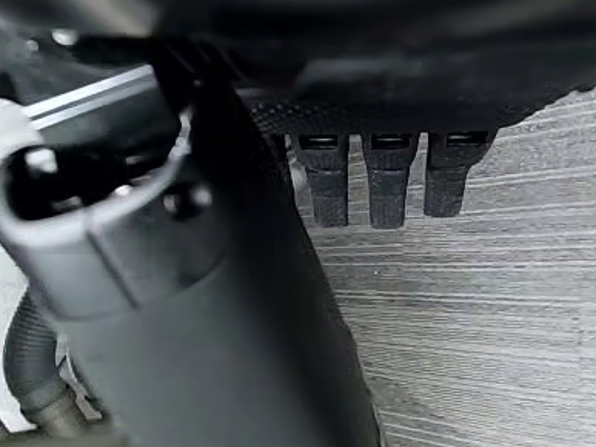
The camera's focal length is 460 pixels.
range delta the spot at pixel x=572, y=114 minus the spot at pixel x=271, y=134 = 45.4cm
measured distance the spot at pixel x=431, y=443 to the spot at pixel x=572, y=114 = 45.9cm
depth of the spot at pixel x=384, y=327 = 66.8cm
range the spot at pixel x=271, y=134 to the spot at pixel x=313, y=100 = 2.2cm
